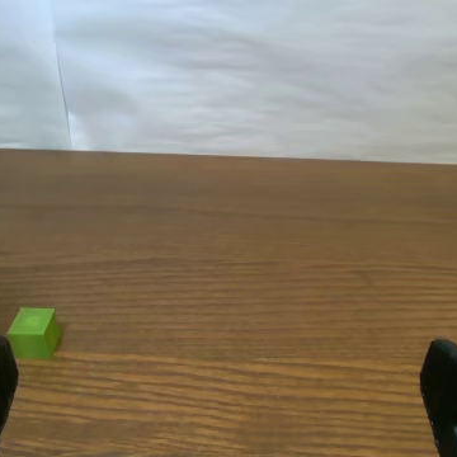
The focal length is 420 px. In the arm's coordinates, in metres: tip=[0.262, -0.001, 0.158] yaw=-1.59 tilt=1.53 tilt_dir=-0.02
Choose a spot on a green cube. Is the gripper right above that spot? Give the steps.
Green cube: pixel (33, 333)
Going straight down, the gripper lands: below the image
Offset right in the image ≈ -0.130 m
Offset up in the image ≈ 0.145 m
Image right, in the arm's axes = (cos(yaw), sin(yaw)) = (cos(-1.59), sin(-1.59)) = (-0.019, -1.000)
Image up, in the arm's axes = (-sin(yaw), cos(yaw)) = (1.000, -0.019)
Move = offset right × image right + offset up × image up = -0.130 × (-0.019, -1.000) + 0.145 × (1.000, -0.019) = (0.147, 0.127) m
New position = tip + move = (0.262, -0.001) + (0.147, 0.127) = (0.409, 0.126) m
Distance to move = √(0.147² + 0.127²) = 0.194 m
Lined up (within 0.02 m)? 0.194 ≥ 0.02, so no
